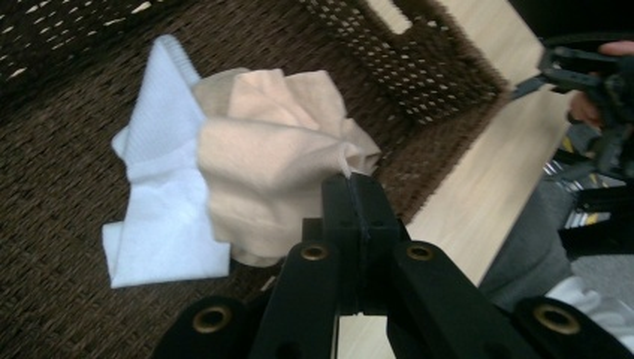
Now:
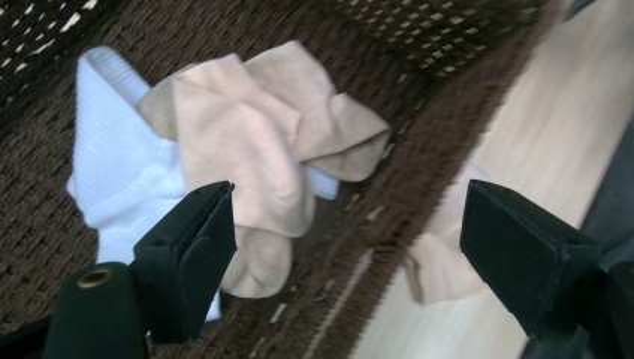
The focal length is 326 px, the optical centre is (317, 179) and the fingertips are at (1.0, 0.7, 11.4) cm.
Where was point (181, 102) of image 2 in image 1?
[237, 96]
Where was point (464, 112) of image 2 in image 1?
[442, 150]
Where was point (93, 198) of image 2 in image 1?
[140, 156]
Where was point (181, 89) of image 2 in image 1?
[240, 86]
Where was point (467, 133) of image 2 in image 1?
[445, 163]
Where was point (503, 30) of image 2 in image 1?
[472, 102]
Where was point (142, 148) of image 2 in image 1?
[189, 125]
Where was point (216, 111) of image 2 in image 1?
[263, 109]
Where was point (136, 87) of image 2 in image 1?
[190, 74]
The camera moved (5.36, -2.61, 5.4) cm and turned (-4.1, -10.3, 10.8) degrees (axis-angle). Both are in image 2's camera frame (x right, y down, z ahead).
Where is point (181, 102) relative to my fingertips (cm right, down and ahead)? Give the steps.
Match in image 1: (237, 96)
Lens distortion: small
With the camera's turn undone = (237, 96) rotated by (4.1, 10.3, -10.8) degrees = (280, 85)
Disparity in x = 280 - 181 = 99 px
Pixels from centre = 280 - 317 = -37 px
Depth = (focal length * move right - pixels from centre * move ahead) / disparity = (326 * 5.36 - (-37) * 5.4) / 99 = (1747.36 - (-199.8)) / 99 = 1947.16 / 99 = 19.7 cm
Right of the camera = (x - centre x) * depth / focal length = (181 - 317) * 19.7 / 326 = -8.2 cm
Down from the camera = (y - centre y) * depth / focal length = (102 - 179) * 19.7 / 326 = -4.7 cm
Offset = (right, down, depth) - fingertips = (-8.2, -4.7, 19.7) - (1.0, 0.7, 11.4) = (-9.2, -5.4, 8.3) cm
Would closing now pinch that exact spot? no
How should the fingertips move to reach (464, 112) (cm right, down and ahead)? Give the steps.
Match in image 1: (442, 150)
Lens distortion: small
With the camera's turn undone = (442, 150) rotated by (4.1, 10.3, -10.8) degrees = (506, 91)
Disparity in x = 506 - 464 = 42 px
Pixels from centre = 506 - 317 = 189 px
Depth = (focal length * move right - pixels from centre * move ahead) / disparity = (326 * 5.36 - 189 * 5.4) / 42 = (1747.36 - 1020.6) / 42 = 726.76 / 42 = 17.3 cm
Right of the camera = (x - centre x) * depth / focal length = (464 - 317) * 17.3 / 326 = 7.8 cm
Down from the camera = (y - centre y) * depth / focal length = (112 - 179) * 17.3 / 326 = -3.6 cm
Offset = (right, down, depth) - fingertips = (7.8, -3.6, 17.3) - (1.0, 0.7, 11.4) = (6.8, -4.3, 5.9) cm
Would closing now pinch that exact spot? no
